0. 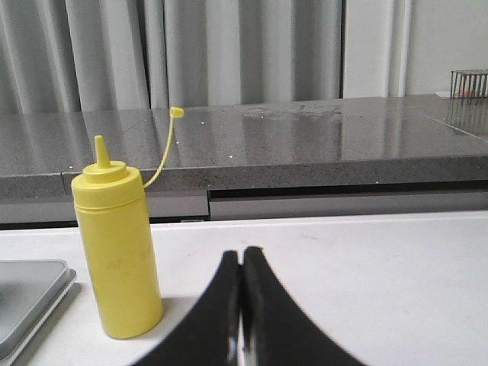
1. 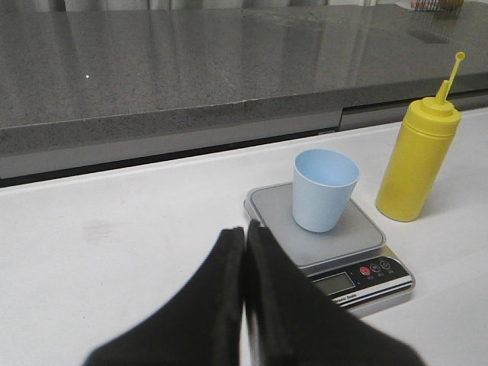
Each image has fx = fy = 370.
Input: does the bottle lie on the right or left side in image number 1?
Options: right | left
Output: right
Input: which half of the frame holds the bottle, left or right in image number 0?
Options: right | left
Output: left
